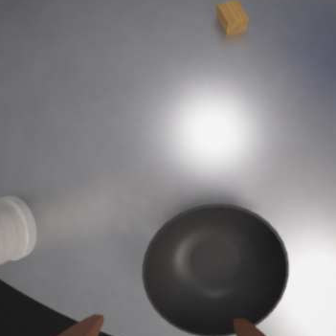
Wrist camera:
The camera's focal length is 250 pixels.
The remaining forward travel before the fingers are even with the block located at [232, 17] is 94 mm.
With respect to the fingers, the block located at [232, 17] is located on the right.
